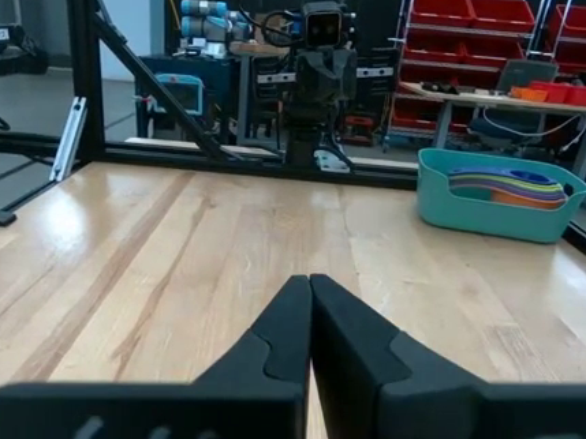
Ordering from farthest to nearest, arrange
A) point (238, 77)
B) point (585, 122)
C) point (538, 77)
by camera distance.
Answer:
point (538, 77) > point (585, 122) > point (238, 77)

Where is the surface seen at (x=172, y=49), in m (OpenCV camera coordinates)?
(-0.810, -1.143, 2.901)

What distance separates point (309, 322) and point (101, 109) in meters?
0.728

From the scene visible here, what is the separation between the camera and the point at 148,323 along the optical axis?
1.158 feet

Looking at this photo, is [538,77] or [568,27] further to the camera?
[568,27]

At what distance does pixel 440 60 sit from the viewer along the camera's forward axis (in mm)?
4155

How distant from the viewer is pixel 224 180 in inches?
27.40

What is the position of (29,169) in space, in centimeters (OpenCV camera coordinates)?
(-41.0, -7.8, 65.6)

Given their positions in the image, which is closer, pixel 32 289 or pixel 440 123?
pixel 32 289

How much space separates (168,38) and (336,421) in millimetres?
4732

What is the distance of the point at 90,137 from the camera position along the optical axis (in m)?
0.704

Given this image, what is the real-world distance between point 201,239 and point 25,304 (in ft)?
0.642

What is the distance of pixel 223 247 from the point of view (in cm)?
49.0

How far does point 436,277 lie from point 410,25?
13.524 ft

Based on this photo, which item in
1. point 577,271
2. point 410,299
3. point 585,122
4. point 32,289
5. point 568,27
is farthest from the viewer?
point 568,27

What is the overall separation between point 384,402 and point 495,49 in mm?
4806

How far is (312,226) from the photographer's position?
1.864 ft

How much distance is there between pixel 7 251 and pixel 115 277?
0.125 meters

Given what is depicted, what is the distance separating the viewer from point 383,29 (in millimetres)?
4149

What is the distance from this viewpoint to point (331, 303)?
0.286ft

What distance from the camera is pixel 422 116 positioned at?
3953 millimetres

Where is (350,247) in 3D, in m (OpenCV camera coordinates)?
(0.066, 0.033, 0.525)
